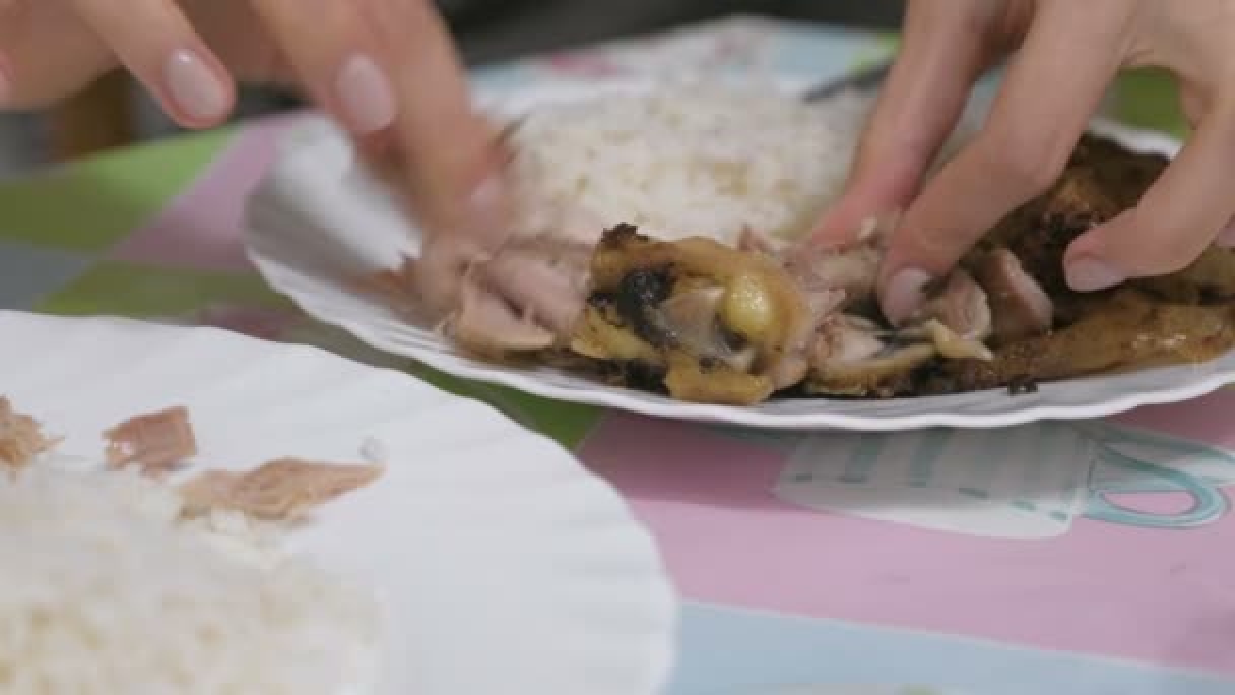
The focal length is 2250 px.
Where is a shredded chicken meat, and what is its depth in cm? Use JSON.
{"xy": [275, 488], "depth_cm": 41.3}
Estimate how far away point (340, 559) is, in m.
0.403
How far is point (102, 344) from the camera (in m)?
0.462
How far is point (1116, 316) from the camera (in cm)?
49.1
